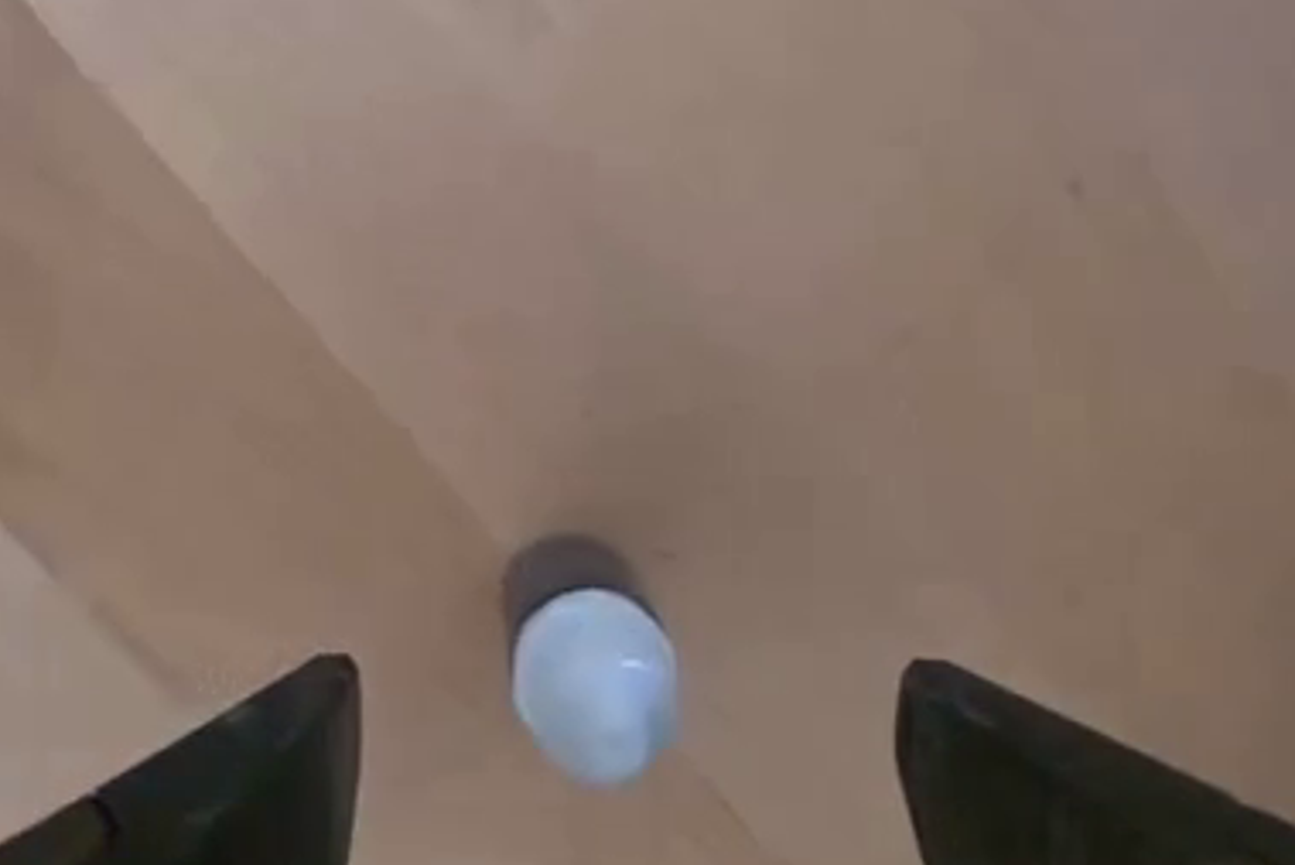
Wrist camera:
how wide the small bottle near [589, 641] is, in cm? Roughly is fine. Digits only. 2
